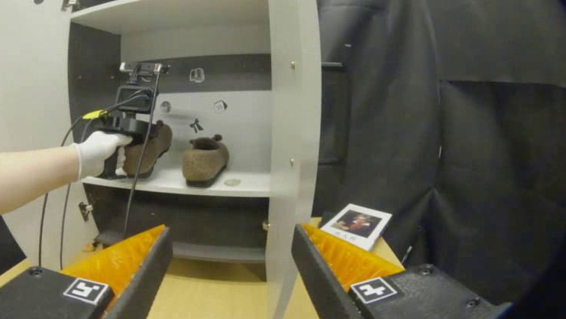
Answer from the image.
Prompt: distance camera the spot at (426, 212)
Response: Seen from the camera, the spot at (426, 212) lies at a depth of 1146 millimetres.

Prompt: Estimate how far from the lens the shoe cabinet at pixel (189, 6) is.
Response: The shoe cabinet at pixel (189, 6) has a depth from the camera of 415 millimetres.

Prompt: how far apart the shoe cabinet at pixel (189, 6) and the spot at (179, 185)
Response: Between the shoe cabinet at pixel (189, 6) and the spot at (179, 185), the distance is 461 millimetres.

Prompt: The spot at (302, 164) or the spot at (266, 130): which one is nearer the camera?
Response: Of the spot at (302, 164) and the spot at (266, 130), nearest the camera position is the spot at (302, 164).

